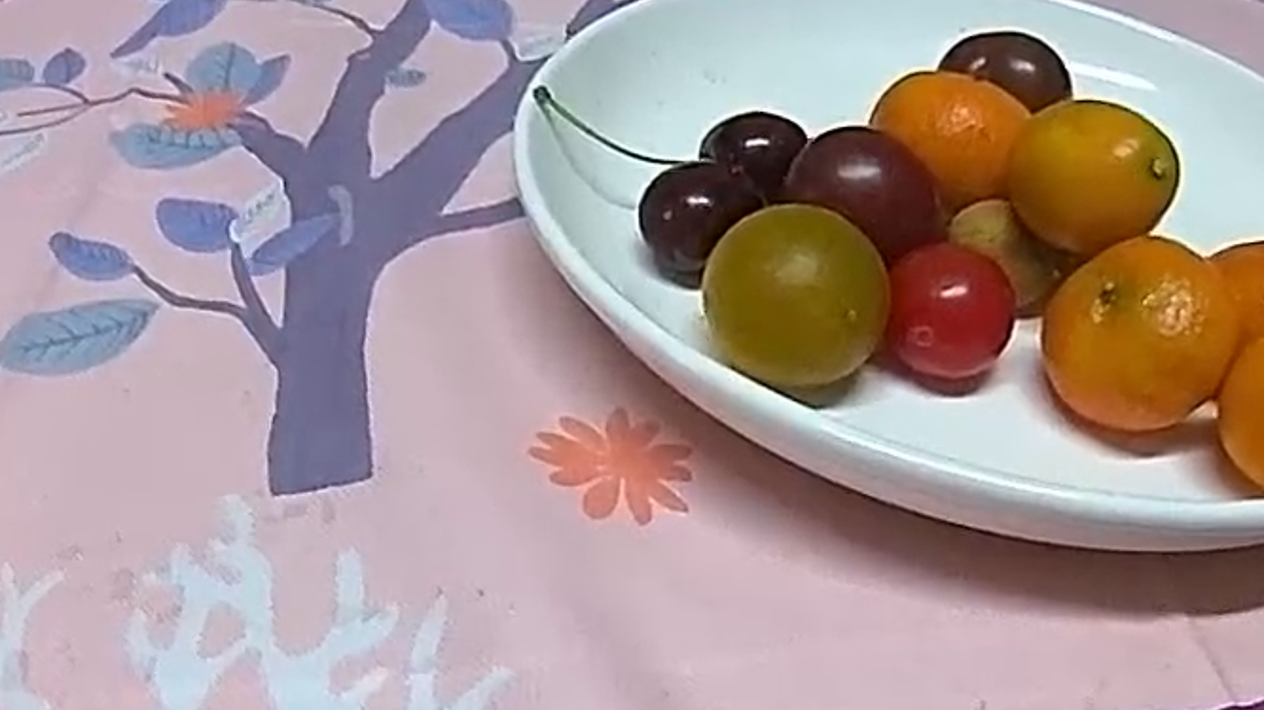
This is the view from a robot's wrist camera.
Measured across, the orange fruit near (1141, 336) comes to 43 millimeters.
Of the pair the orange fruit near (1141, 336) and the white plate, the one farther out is the white plate.
